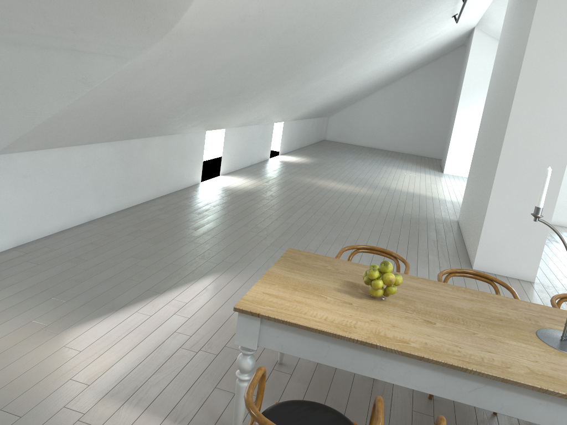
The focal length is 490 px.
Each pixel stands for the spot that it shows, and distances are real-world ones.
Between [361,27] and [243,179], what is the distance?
153 inches

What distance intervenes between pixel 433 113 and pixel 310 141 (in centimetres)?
493

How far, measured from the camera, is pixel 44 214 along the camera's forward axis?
4961mm

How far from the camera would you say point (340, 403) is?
119 inches

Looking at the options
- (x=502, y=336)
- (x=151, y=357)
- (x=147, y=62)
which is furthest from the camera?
(x=147, y=62)

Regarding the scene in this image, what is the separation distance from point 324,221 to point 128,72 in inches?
158

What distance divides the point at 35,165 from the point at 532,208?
5.37 meters

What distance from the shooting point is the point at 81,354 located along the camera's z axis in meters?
3.13

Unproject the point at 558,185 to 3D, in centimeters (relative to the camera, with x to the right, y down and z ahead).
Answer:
(312, -14, 556)

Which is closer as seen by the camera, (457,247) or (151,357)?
(151,357)

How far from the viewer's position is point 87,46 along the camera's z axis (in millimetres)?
3751

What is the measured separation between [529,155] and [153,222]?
4472mm

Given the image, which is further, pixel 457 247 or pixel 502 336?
pixel 457 247

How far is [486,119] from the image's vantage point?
7.47 m

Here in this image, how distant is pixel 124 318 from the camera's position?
3648 millimetres

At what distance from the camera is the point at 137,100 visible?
4.73 metres

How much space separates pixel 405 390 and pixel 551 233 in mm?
6576

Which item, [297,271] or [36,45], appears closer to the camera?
[297,271]

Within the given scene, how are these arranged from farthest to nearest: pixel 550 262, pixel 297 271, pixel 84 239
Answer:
pixel 550 262
pixel 84 239
pixel 297 271

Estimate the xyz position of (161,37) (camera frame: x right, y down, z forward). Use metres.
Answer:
(-0.88, -1.16, 3.56)

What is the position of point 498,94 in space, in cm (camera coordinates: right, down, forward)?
(295, -141, 673)

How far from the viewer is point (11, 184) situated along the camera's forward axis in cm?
448

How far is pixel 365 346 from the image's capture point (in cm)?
221
